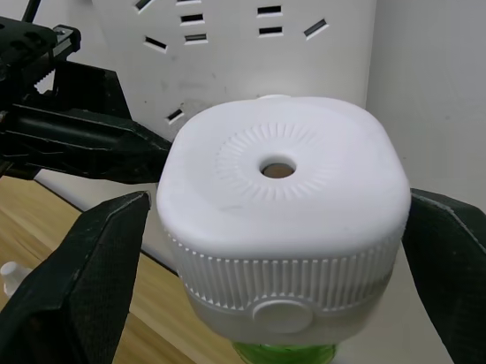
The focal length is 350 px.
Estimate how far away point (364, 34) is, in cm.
10.3
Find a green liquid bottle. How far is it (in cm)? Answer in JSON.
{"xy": [279, 361], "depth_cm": 10.3}
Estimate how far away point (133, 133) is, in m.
0.126
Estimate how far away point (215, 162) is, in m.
0.085
